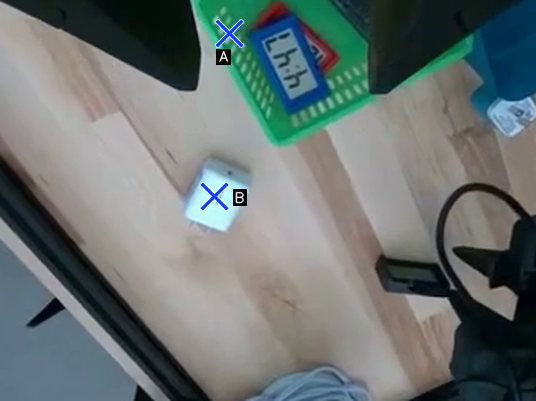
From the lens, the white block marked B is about 38 cm away.
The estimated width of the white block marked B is 4 cm.
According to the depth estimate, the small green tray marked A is 33 cm from the camera.
